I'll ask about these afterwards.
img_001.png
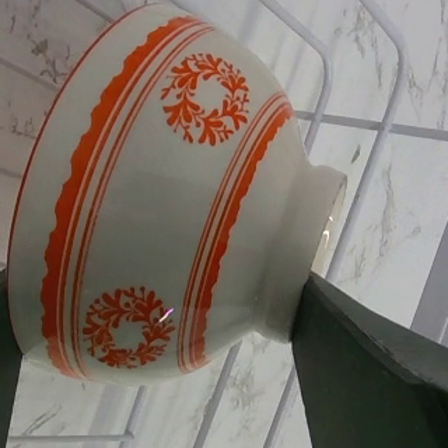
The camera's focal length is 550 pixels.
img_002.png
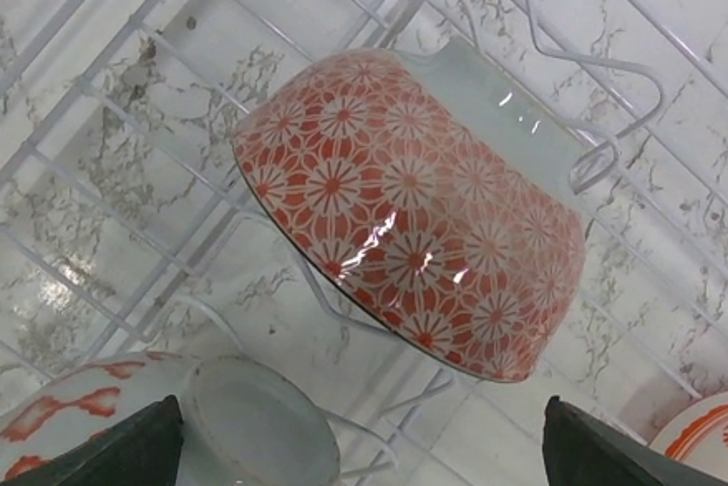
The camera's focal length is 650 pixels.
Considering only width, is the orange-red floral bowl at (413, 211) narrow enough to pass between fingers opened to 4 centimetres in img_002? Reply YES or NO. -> NO
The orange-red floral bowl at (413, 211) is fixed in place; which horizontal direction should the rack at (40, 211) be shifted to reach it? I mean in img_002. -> Right
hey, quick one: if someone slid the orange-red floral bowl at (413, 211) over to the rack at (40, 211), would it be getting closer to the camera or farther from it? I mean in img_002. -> Farther
